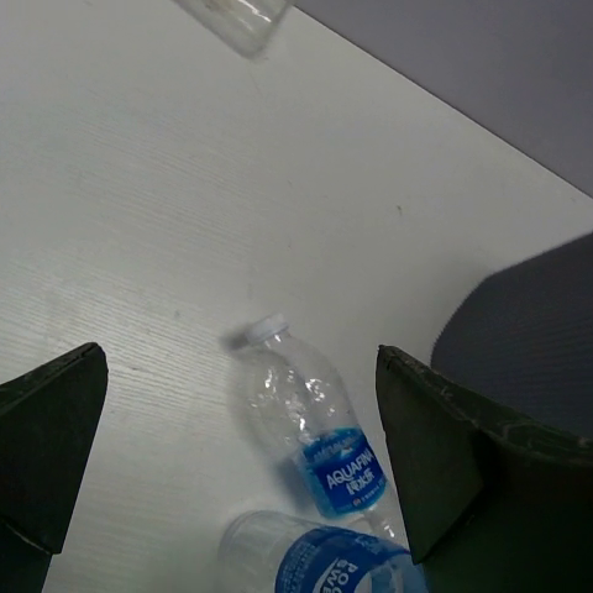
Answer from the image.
what's the side-to-side gap from the fingers to the blue label at (341, 460)
A rough figure will do.
right 64 millimetres

How far must I translate sideways so my jaws align with the bottle at (303, 414)? A rough figure will do.
right 39 millimetres

Tell me whether the jaws would still fall short of the blue label at (341, 460) once pushed 69 millimetres along their axis.
nope

Along the approach axis, how far is the bottle at (303, 414) ahead of the jaws? A rough figure will do.
76 millimetres

